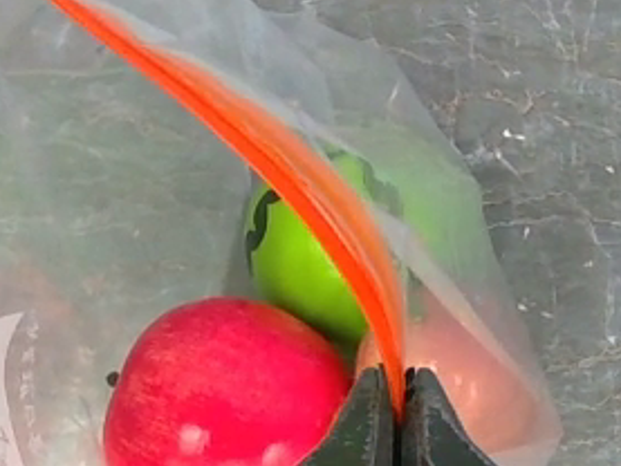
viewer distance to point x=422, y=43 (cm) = 38.0
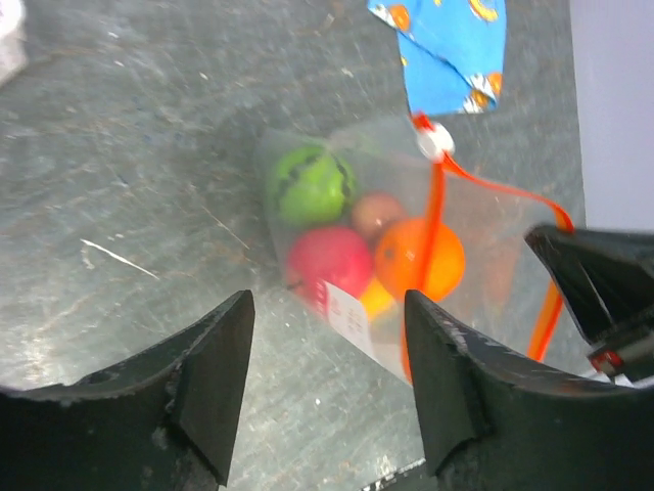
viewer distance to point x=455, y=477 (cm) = 8.7
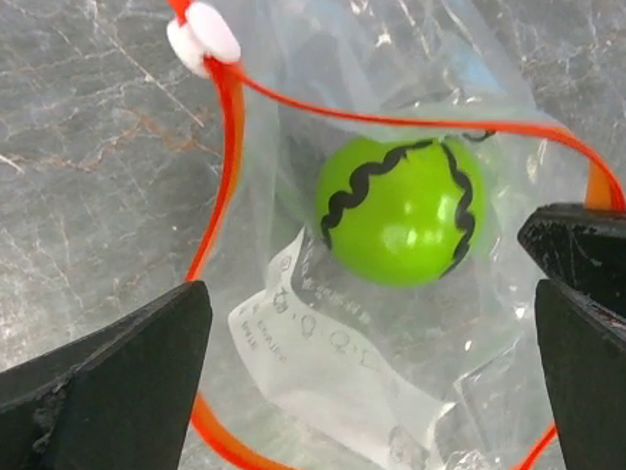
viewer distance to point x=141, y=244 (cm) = 30.1
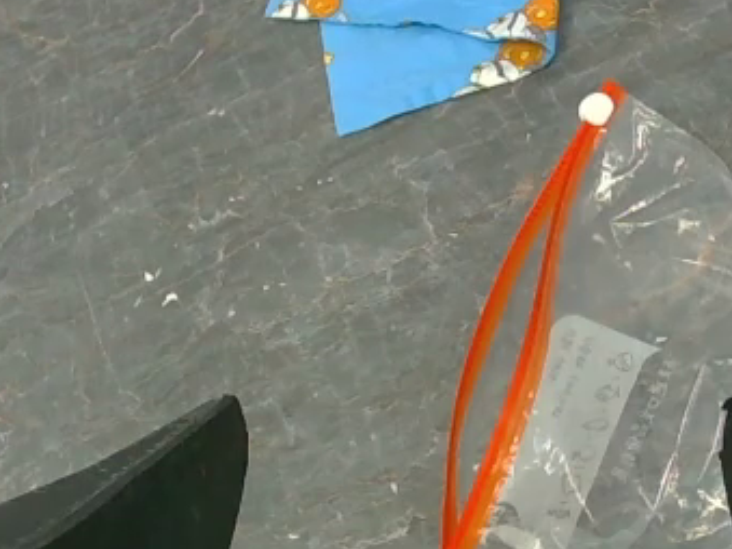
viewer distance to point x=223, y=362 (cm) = 51.3
